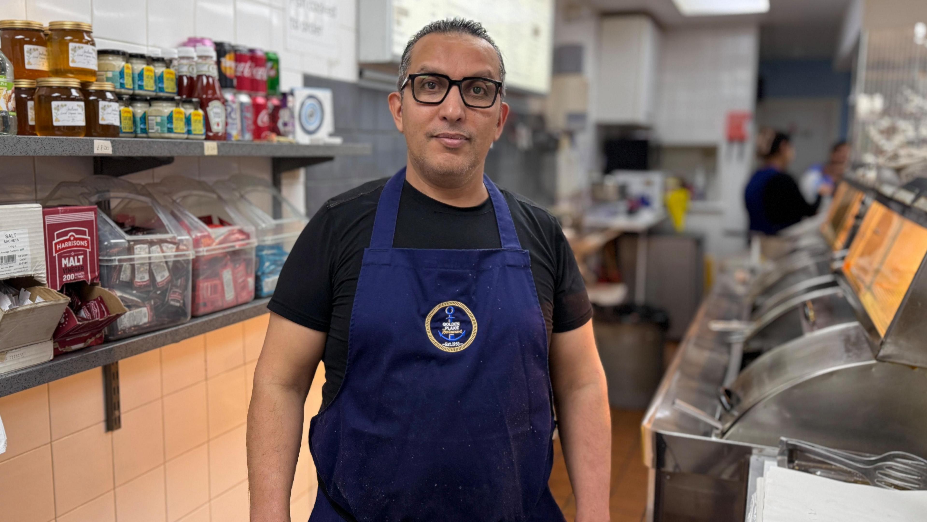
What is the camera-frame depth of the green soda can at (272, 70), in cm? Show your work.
Edge pixels: (271, 51), (274, 95)
Physical size across the line of sight ≈ 13.8 cm
Size in pixels = √((274 − 271)² + (95 − 51)²) = 44 px
Focal length ≈ 720 px
Distance from the camera = focal length × physical size / size in pixels = 720 × 13.8 / 44 = 225.8 cm
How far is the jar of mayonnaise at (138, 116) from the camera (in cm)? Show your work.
Edge pixels: (139, 96), (139, 137)
Physical size across the line of sight ≈ 9.8 cm
Size in pixels = 137 − 96 = 41 px
Distance from the camera = focal length × physical size / size in pixels = 720 × 9.8 / 41 = 172.1 cm
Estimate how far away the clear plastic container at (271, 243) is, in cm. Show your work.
Edge pixels: (227, 178), (272, 294)
Physical size across the line of sight ≈ 38.8 cm
Size in pixels = √((272 − 227)² + (294 − 178)²) = 124 px
Distance from the camera = focal length × physical size / size in pixels = 720 × 38.8 / 124 = 225.3 cm
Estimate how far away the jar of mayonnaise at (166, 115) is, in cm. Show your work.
Edge pixels: (166, 97), (166, 138)
Physical size across the line of sight ≈ 9.9 cm
Size in pixels = 138 − 97 = 41 px
Distance from the camera = focal length × physical size / size in pixels = 720 × 9.9 / 41 = 173.9 cm
